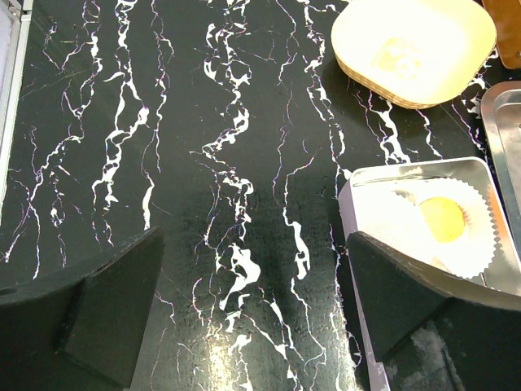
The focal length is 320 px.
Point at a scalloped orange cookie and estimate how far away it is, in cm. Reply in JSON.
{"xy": [442, 213], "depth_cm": 28.1}
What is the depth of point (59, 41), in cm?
37.2
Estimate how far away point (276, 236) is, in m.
0.29
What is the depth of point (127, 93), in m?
0.35
